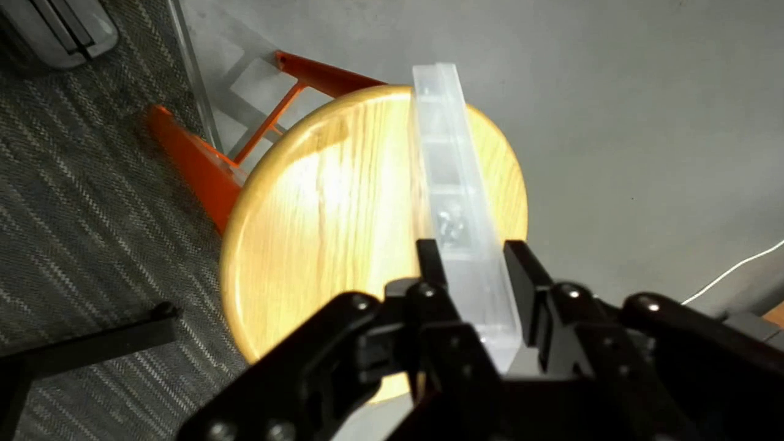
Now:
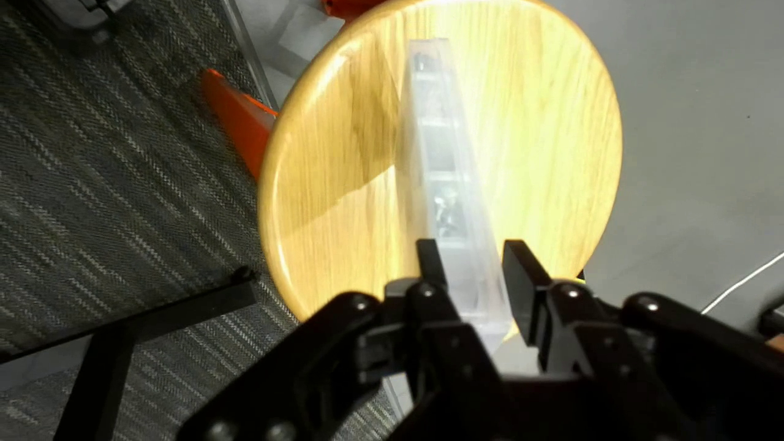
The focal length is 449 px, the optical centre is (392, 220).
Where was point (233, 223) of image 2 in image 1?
[160, 257]
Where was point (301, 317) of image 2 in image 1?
[247, 350]
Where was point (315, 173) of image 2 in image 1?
[278, 224]
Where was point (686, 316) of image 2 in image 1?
on the gripper
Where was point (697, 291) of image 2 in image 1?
hidden
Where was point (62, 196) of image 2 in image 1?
out of view
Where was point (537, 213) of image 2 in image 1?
hidden
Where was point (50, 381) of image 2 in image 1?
out of view
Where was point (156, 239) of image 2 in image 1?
[74, 268]
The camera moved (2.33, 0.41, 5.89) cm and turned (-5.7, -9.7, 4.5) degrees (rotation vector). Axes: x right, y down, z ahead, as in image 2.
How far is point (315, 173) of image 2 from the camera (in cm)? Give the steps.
Match in image 1: (278, 224)
Lens distortion: small
Corrected for the turn = (278, 224) rotated by (5.7, 9.7, -4.5) degrees = (355, 185)
Parallax in x = 355 - 315 = 40 px
Pixels from centre = 355 - 392 = -37 px
Depth = (focal length * move right - pixels from centre * move ahead) / parallax = (449 * 2.33 - (-37) * 5.89) / 40 = (1046.17 - (-217.93)) / 40 = 1264.1 / 40 = 31.6 cm
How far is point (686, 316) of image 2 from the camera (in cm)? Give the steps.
Match in image 1: it moves with the camera, so can't triangulate
Depth ≈ 11.5 cm
